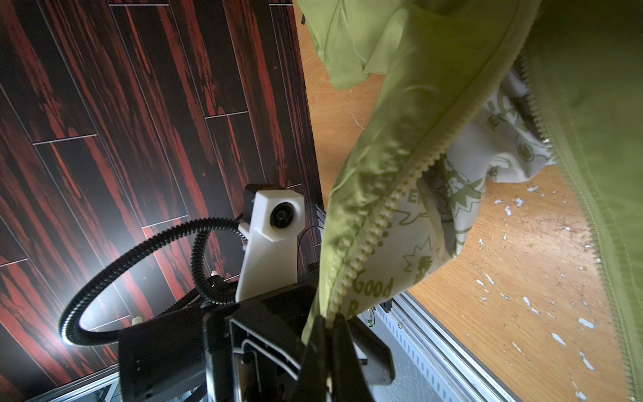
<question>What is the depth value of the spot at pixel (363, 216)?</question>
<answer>88 millimeters.</answer>
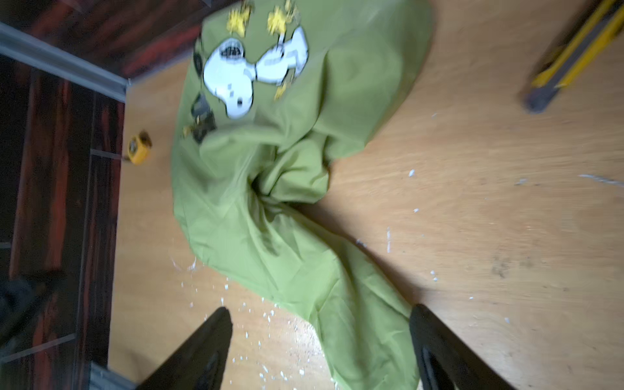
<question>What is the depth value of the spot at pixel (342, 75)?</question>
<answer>255 millimeters.</answer>
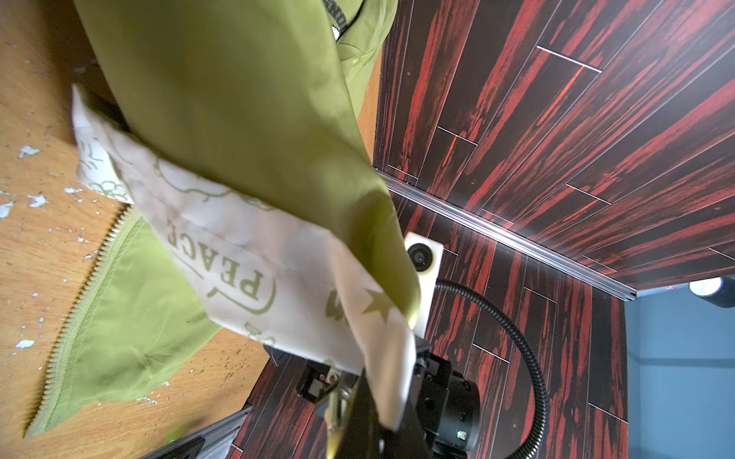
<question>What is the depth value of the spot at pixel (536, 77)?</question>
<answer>465 millimeters.</answer>
